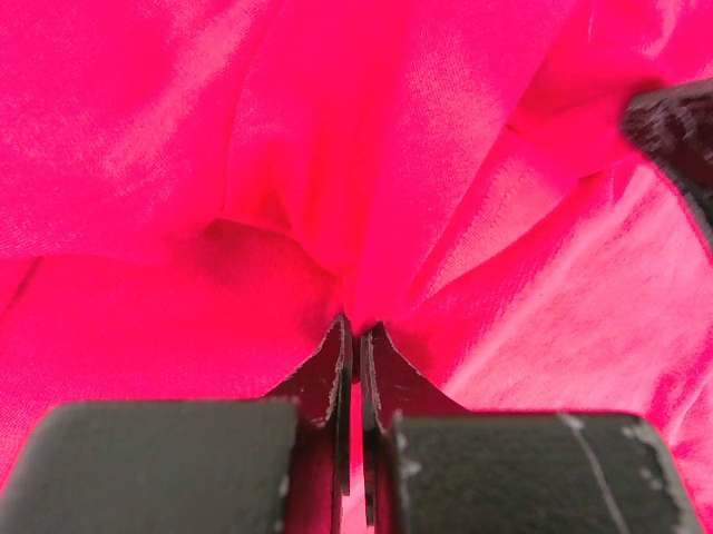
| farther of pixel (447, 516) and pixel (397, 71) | pixel (397, 71) |
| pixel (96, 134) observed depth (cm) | 11.0 |
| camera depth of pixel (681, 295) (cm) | 18.1 |
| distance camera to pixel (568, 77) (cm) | 14.0 |
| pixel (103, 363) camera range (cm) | 13.2 |
